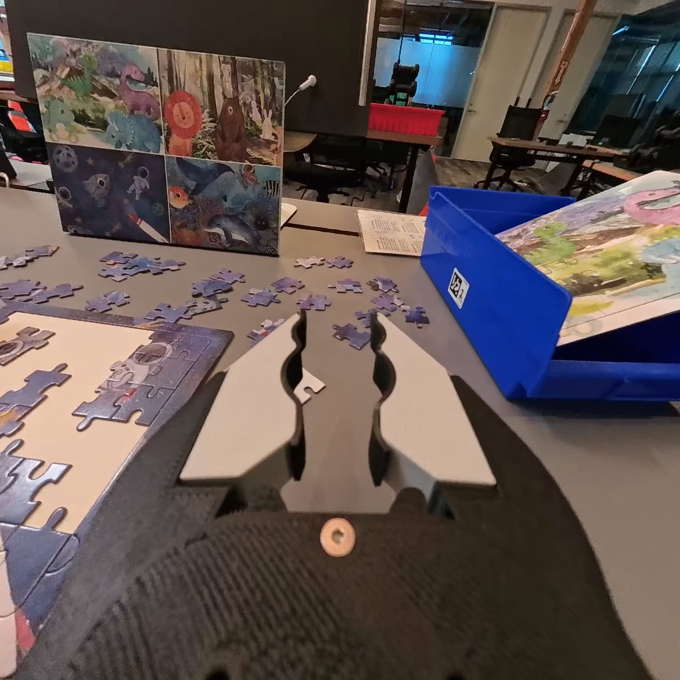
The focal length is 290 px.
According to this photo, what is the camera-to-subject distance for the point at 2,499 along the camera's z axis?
0.151m

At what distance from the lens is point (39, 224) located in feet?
1.373

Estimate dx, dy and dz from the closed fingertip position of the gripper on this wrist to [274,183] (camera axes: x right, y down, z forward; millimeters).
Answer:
(-86, -191, 222)

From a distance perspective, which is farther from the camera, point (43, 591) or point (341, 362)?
point (341, 362)

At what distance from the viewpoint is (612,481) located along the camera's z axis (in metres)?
0.191

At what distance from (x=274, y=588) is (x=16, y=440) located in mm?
230

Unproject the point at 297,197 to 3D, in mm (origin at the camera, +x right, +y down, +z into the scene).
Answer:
(-483, -1610, 3230)

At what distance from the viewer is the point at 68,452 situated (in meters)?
0.174

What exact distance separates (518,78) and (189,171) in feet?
23.102

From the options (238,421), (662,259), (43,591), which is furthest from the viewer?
(662,259)

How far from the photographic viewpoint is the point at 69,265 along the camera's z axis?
1.112 ft

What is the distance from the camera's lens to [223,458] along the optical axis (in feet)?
0.219

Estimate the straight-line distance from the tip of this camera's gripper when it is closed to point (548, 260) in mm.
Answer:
297

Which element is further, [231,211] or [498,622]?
[231,211]

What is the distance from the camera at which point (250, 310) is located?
304 mm

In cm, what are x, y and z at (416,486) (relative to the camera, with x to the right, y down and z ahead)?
(1.8, 3.4, 6.7)

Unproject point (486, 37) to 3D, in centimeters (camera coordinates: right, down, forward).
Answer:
(244.0, -503.6, 475.3)

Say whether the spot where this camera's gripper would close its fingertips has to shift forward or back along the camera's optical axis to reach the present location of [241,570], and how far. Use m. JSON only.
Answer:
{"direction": "back", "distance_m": 0.107}

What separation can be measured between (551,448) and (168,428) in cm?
24.4

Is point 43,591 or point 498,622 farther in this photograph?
point 43,591

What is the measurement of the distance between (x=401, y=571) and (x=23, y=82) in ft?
2.111

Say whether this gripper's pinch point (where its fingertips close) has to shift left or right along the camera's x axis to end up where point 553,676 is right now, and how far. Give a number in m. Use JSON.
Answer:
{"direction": "right", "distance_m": 0.027}

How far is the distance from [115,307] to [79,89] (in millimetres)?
294

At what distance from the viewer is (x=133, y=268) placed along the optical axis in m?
0.345

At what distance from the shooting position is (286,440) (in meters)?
0.071

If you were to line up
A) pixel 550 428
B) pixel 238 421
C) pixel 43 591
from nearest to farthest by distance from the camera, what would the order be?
pixel 238 421 < pixel 43 591 < pixel 550 428

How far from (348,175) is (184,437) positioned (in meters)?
2.358
